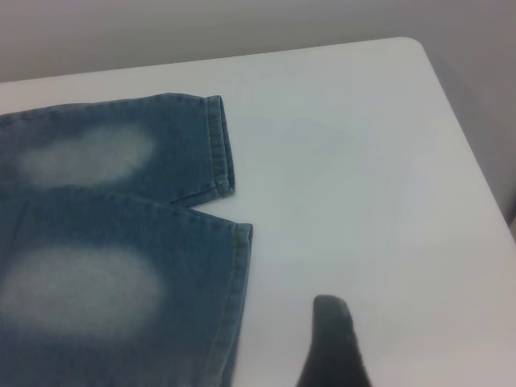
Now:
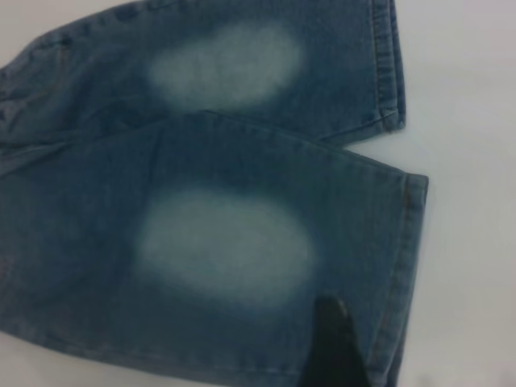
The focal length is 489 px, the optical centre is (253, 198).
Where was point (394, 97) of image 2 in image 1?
[226, 173]
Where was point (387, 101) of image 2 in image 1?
[220, 175]
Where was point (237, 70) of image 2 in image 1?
[99, 158]
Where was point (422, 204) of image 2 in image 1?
[248, 243]
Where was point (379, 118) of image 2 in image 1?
[214, 186]
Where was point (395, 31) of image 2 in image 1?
[225, 130]
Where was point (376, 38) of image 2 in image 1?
[211, 136]
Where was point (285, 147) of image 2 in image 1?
[138, 209]
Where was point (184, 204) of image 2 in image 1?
[43, 260]
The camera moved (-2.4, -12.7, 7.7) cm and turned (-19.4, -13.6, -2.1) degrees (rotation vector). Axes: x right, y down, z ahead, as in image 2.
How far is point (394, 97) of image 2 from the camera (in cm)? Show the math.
Same point in image 1: (226, 173)
Lens distortion: small
Corrected for the turn = (226, 173) rotated by (19.4, 13.6, 2.1) degrees = (351, -4)
Parallax in y = -4 − 97 = -101 px
Pixels from centre = -4 − 198 = -202 px
Depth = (focal length × move down − pixels from centre × move ahead) ÷ parallax = (489 × (-12.7) − (-202) × 7.7) ÷ (-101) = (-6210.3 − (-1555.4)) ÷ (-101) = -4654.9 ÷ (-101) = 46.1 cm
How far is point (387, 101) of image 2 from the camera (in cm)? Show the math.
Same point in image 1: (220, 175)
Lens distortion: small
Corrected for the turn = (220, 175) rotated by (19.4, 13.6, 2.1) degrees = (344, -2)
Parallax in y = -2 − 101 = -103 px
Pixels from centre = -2 − 198 = -200 px
Depth = (focal length × move down − pixels from centre × move ahead) ÷ parallax = (489 × (-12.7) − (-200) × 7.7) ÷ (-103) = (-6210.3 − (-1540)) ÷ (-103) = -4670.3 ÷ (-103) = 45.3 cm
